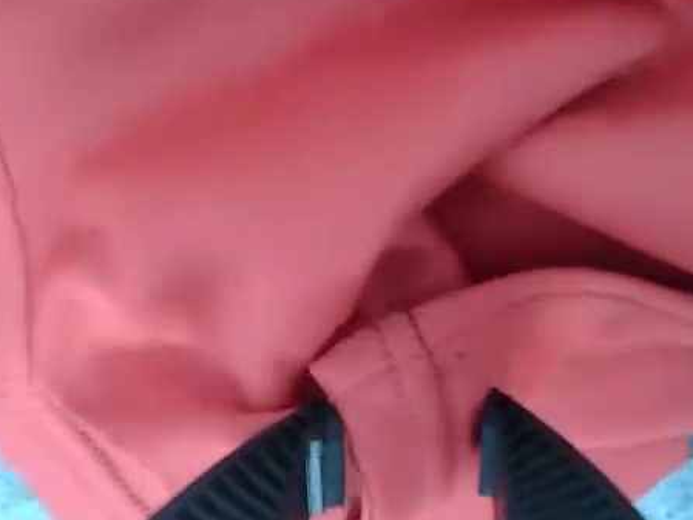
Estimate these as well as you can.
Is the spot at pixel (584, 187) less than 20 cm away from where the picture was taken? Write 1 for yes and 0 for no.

1

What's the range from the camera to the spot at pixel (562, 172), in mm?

Its depth is about 121 mm.

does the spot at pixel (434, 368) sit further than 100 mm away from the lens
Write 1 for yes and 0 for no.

1

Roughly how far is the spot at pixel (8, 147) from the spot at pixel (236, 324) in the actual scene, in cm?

Best guess: 5.0 cm.

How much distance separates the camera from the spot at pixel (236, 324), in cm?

It's about 12.8 cm away.

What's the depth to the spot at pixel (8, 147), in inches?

It's about 5.0 in away.

